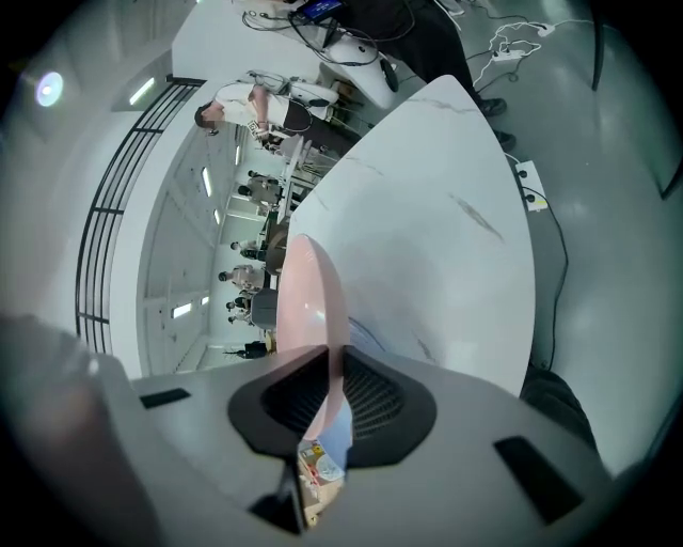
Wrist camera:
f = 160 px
Camera distance of the spot at pixel (313,169)? A rough figure will do. 2.5 metres
camera to the spot at pixel (480,321) longer than camera to the spot at pixel (445,268)? Reply YES or NO. NO
How much extra depth does the spot at pixel (286,211) have over the spot at pixel (449,343)? A rough figure will do. 2.2 metres
